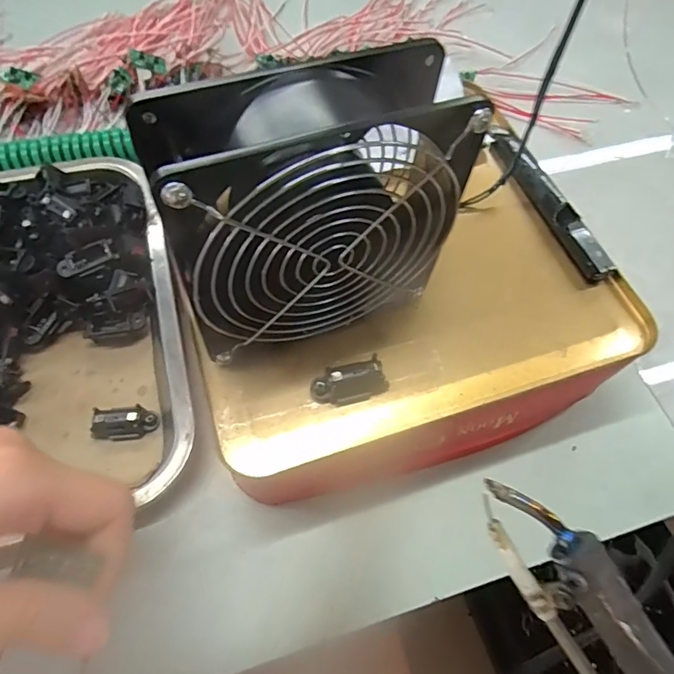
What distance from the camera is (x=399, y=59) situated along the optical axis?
0.179 m

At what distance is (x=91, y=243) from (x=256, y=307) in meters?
0.166

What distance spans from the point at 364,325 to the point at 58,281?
19.8 centimetres

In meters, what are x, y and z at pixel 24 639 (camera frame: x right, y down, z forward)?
(-0.098, 0.095, 0.151)

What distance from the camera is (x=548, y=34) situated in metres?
0.501

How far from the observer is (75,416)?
284 millimetres

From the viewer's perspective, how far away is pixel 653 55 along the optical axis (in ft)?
1.608

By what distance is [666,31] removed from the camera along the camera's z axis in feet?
1.655

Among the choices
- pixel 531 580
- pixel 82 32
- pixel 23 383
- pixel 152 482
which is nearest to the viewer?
pixel 531 580

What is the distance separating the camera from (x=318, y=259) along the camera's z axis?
0.195 m

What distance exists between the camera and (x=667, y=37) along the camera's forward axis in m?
0.501

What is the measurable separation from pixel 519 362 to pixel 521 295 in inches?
1.79

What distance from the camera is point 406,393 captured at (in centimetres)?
23.8

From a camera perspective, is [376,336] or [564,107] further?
[564,107]

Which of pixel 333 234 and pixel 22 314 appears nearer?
pixel 333 234

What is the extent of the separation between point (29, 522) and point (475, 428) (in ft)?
0.660

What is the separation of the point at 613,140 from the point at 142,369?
0.434 meters

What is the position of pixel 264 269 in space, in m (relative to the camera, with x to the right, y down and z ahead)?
(-0.028, -0.026, 0.186)

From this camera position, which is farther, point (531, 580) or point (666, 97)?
point (666, 97)

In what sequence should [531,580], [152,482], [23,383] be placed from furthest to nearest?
[23,383] > [152,482] > [531,580]

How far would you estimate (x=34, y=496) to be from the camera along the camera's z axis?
155 millimetres

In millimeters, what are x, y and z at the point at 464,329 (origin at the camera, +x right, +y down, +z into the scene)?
(69, -4, 261)

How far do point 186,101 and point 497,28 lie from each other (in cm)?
47.6
